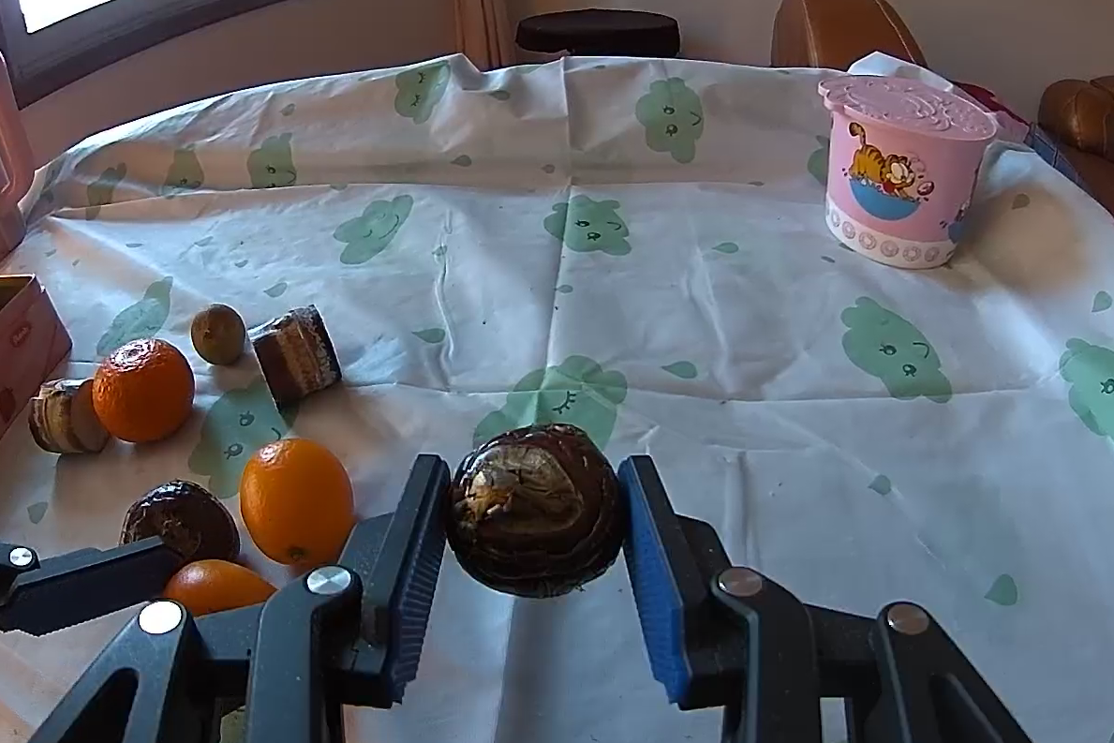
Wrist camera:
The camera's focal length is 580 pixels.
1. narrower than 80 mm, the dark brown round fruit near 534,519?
yep
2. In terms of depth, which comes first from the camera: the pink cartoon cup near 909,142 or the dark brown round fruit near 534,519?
The nearer one is the dark brown round fruit.
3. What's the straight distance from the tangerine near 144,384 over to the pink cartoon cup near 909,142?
Around 35.2 cm, point to point.
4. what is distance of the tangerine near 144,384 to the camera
18.7 cm, roughly.
